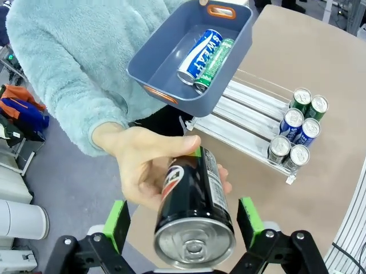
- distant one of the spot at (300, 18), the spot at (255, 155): The spot at (300, 18).
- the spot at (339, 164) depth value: 0.51 m.
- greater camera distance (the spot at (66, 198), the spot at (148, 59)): The spot at (66, 198).
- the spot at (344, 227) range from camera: 0.53 m.
